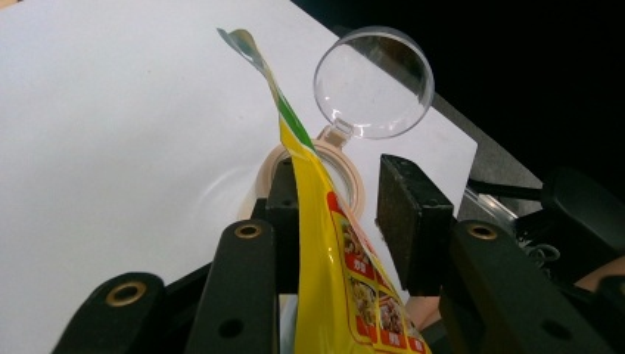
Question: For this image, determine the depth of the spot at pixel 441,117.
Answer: About 46.4 cm from the camera.

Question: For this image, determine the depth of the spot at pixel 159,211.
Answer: About 27.3 cm from the camera.

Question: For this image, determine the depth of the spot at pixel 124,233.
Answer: About 25.5 cm from the camera.

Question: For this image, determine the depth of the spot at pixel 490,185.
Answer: About 139.4 cm from the camera.

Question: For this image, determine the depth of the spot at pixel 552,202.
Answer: About 34.9 cm from the camera.

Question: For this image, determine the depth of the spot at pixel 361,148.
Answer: About 38.6 cm from the camera.

